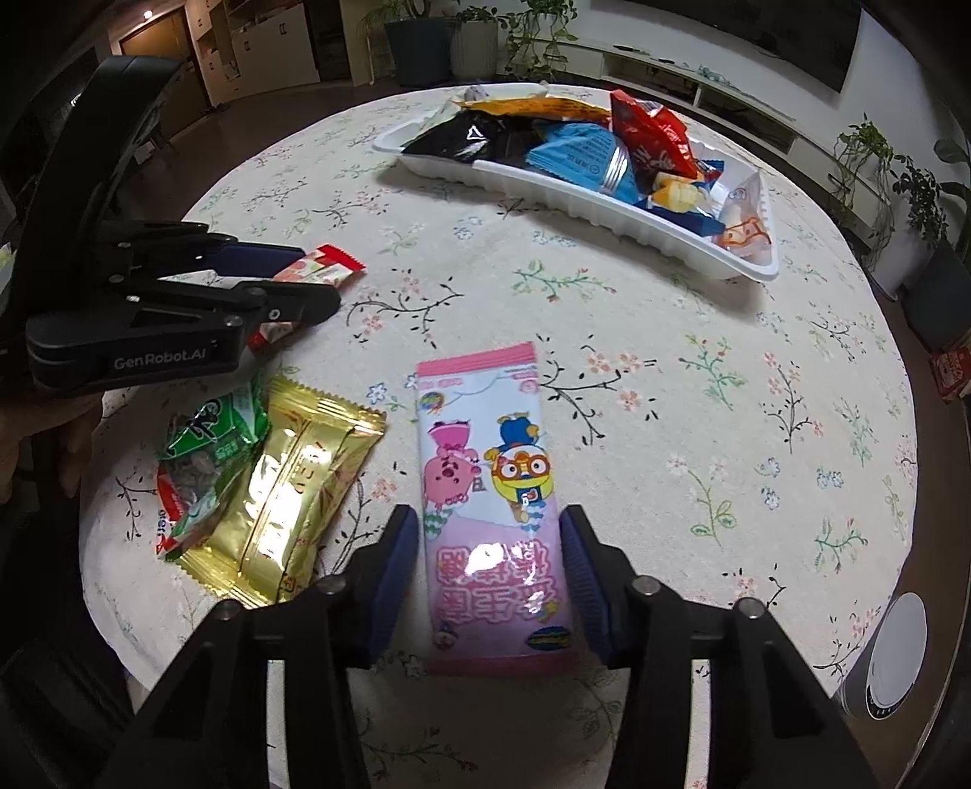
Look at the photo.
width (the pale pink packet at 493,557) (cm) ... 4.4
